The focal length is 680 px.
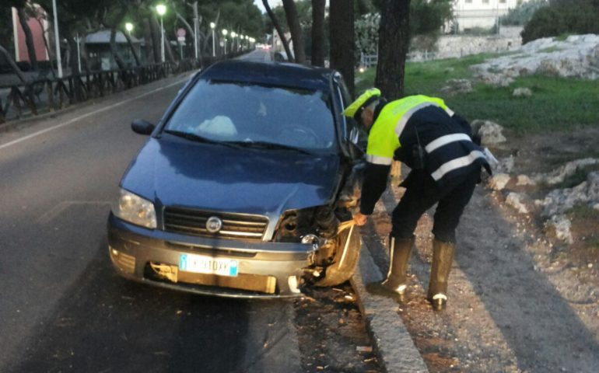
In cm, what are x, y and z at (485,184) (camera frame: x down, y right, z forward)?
(-2, 230, 846)

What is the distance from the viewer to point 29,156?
11.7m

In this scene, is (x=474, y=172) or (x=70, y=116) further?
(x=70, y=116)

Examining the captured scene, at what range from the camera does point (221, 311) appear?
4973mm

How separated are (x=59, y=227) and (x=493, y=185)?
196 inches

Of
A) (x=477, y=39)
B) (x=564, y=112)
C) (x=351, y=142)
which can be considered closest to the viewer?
(x=351, y=142)

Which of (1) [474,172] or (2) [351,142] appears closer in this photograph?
(1) [474,172]

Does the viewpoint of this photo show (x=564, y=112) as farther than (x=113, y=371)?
Yes

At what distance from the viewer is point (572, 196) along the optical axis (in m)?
6.95

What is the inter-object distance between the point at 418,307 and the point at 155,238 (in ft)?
6.42

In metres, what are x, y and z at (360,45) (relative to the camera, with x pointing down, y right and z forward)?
(-9.04, 3.91, 43.62)

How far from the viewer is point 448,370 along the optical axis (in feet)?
13.3

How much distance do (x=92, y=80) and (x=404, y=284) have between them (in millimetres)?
21651

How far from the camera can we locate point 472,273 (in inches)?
223

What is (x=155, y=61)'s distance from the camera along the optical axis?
46.4 metres

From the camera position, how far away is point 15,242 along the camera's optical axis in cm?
648

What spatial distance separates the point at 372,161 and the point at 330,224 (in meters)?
0.56

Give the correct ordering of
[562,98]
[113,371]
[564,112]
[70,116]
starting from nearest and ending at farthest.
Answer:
[113,371] → [564,112] → [562,98] → [70,116]

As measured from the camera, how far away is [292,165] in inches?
211

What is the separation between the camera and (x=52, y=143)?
13.4 metres

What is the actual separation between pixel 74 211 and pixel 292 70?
295 centimetres

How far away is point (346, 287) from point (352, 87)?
1029 centimetres

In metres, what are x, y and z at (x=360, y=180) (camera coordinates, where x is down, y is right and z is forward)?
(-0.05, 0.50, 5.58)
